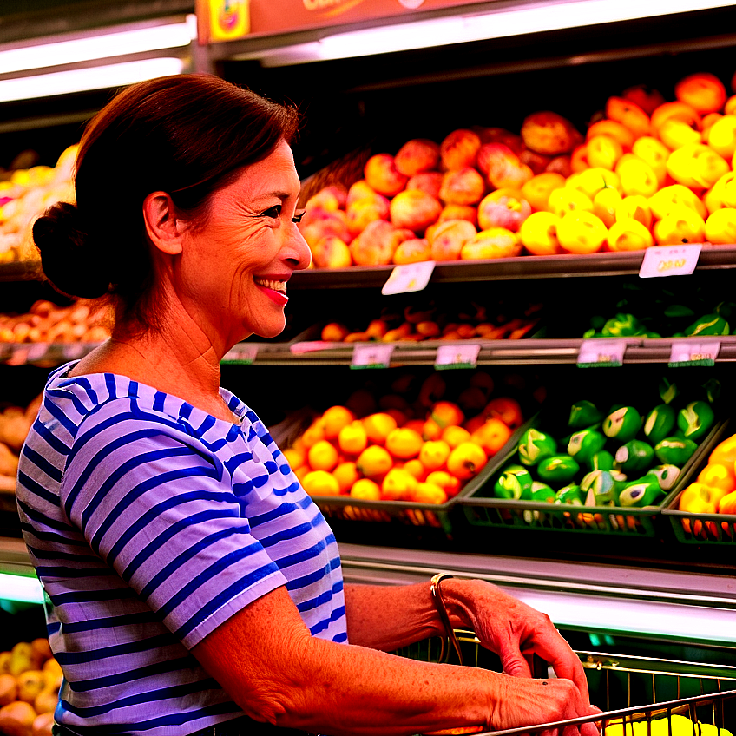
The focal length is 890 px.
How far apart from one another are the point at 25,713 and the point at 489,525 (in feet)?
5.53

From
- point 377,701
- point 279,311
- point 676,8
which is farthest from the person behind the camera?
point 676,8

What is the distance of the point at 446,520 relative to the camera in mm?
2184

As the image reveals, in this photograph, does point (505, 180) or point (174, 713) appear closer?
point (174, 713)

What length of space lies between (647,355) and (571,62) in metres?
0.86

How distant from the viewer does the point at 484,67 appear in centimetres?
255

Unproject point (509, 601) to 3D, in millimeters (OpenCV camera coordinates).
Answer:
(212, 350, 1341)

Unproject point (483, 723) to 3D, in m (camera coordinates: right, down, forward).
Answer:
(0.13, 0.41, 1.02)

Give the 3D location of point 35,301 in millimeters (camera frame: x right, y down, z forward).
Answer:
(-1323, -264, 3558)

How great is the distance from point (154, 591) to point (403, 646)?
554mm

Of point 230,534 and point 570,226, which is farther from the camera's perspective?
point 570,226

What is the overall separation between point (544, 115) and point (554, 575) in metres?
1.32

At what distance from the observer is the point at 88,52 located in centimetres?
270

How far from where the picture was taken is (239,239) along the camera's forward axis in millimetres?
1187

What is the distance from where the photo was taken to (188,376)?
48.3 inches

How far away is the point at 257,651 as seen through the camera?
993 mm

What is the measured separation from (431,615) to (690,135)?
5.11ft

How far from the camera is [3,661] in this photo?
3.04 metres

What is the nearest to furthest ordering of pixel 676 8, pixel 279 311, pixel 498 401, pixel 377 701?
pixel 377 701 → pixel 279 311 → pixel 676 8 → pixel 498 401

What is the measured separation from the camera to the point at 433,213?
2616mm

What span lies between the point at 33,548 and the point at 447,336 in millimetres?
1481

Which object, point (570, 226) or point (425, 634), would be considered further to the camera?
point (570, 226)

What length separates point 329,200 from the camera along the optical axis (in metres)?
2.76
